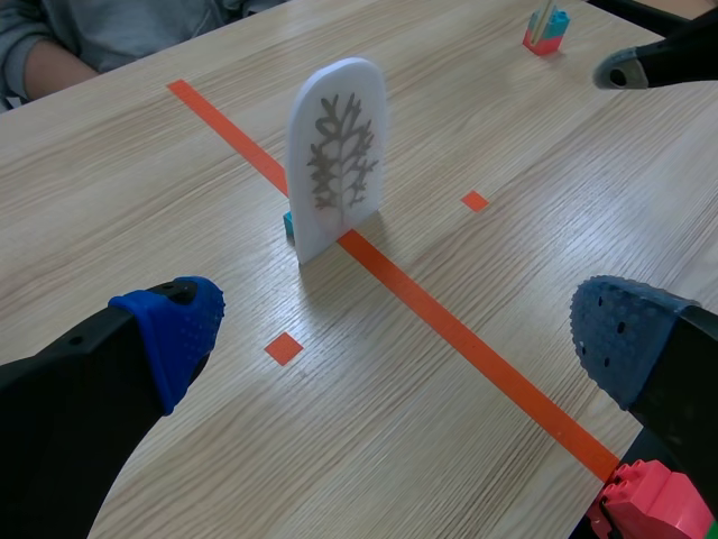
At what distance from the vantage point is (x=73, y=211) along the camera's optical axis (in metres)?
0.377

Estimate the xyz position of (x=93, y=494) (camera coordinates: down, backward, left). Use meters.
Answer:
(0.037, -0.074, 0.046)

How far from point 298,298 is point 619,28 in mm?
581

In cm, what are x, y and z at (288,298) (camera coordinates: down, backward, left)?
(1.5, -33.9, 5.7)

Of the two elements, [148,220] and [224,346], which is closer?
[224,346]

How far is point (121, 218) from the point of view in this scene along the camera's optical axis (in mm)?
375

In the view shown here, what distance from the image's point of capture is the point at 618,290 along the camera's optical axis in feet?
0.301

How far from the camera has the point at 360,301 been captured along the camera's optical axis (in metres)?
0.340

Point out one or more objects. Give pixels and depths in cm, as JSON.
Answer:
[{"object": "red brick", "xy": [656, 509], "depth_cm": 23.3}]

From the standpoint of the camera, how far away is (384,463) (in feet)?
0.910

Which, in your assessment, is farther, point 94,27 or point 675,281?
point 94,27

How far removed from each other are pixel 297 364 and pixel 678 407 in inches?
10.06

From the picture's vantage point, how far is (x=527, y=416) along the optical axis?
0.976ft

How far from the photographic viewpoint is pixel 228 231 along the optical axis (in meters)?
0.372

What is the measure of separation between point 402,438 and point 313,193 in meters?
0.174

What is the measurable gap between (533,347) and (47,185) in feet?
1.431

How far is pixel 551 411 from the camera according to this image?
0.984ft

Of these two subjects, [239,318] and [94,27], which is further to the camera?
[94,27]
